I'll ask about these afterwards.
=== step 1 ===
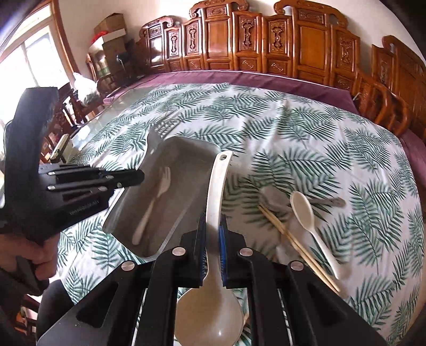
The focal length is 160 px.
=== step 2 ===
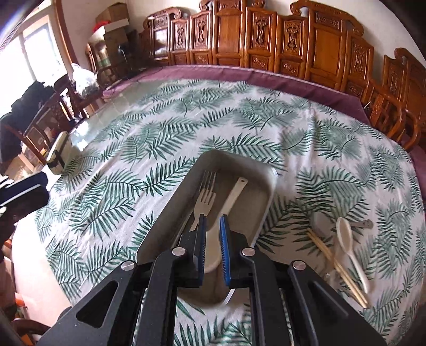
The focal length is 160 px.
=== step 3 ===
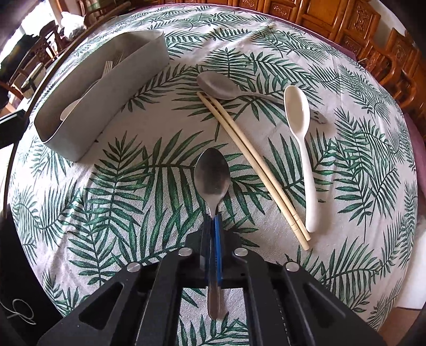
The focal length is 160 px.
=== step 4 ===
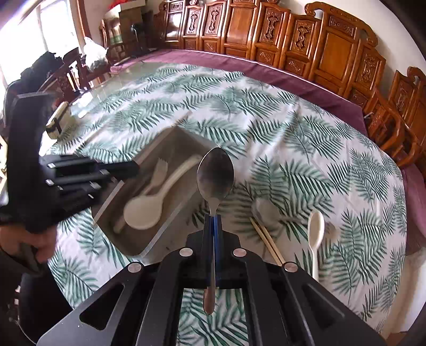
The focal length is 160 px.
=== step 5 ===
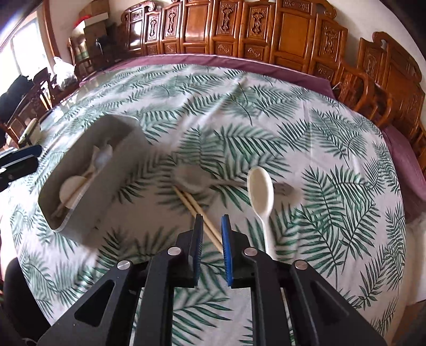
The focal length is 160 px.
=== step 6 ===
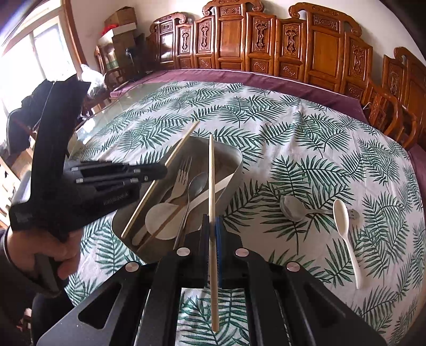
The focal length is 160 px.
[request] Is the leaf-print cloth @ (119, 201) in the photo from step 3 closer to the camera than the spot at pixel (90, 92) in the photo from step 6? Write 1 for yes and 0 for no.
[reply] 1
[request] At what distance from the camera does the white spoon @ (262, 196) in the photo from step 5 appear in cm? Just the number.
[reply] 19.7
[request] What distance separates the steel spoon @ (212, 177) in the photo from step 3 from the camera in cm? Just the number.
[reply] 13.2
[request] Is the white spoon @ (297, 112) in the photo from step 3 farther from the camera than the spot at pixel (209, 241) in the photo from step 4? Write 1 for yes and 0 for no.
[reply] 1
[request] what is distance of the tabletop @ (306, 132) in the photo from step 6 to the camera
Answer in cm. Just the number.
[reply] 34.1
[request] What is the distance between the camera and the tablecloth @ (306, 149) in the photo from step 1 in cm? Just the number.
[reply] 30.3
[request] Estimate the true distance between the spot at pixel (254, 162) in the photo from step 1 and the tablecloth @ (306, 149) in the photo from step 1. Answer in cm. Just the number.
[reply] 12.6
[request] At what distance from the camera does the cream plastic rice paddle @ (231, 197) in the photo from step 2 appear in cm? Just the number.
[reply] 25.6
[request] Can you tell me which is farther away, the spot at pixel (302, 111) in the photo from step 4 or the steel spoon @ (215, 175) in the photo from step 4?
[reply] spot at pixel (302, 111) in the photo from step 4
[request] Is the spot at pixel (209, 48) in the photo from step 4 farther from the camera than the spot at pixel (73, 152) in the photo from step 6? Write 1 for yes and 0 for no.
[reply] 1
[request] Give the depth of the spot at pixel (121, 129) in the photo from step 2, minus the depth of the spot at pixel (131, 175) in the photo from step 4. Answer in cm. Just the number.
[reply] 25.8
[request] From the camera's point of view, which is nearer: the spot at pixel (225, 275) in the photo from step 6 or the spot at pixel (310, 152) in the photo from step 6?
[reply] spot at pixel (225, 275) in the photo from step 6
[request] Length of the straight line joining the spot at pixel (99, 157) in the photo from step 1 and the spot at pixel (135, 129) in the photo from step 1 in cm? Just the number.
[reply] 14.4
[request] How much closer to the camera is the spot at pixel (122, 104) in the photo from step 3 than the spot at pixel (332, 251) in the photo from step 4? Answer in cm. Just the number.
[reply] 3.5
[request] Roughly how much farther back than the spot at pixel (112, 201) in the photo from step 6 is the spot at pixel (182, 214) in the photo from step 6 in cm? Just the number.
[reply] 13.3
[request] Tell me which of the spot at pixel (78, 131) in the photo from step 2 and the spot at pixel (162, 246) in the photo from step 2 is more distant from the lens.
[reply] spot at pixel (78, 131) in the photo from step 2
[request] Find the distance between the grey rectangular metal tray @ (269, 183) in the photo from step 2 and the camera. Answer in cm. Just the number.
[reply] 24.4
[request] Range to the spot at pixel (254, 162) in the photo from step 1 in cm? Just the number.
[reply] 30.1
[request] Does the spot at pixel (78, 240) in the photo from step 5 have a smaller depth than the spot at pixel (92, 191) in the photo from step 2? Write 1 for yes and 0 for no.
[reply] 1
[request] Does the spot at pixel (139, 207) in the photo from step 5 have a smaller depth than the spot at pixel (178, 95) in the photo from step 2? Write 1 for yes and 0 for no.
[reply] 1
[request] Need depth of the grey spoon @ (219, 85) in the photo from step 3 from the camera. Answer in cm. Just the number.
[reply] 16.1
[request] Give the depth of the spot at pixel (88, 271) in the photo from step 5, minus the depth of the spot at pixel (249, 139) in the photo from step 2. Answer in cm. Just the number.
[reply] -19.5
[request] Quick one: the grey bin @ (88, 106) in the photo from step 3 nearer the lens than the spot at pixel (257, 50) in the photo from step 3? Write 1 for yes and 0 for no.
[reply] 1
